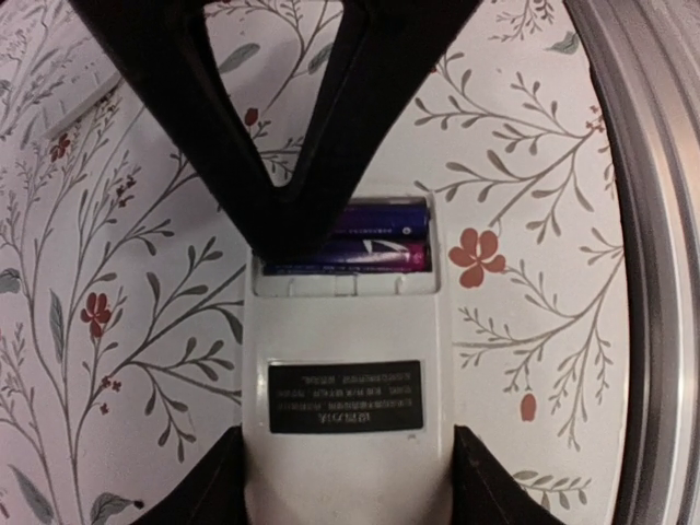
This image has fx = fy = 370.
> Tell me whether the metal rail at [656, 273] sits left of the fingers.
Nope.
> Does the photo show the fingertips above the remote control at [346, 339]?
Nope.
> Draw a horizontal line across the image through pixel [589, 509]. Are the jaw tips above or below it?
Above.
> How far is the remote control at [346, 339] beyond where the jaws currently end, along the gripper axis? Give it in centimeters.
0.9 centimeters.
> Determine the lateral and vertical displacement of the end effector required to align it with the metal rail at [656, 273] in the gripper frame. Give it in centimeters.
11.9 centimeters right, 3.4 centimeters up.
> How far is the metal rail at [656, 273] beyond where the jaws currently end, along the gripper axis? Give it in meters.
0.034 meters forward.
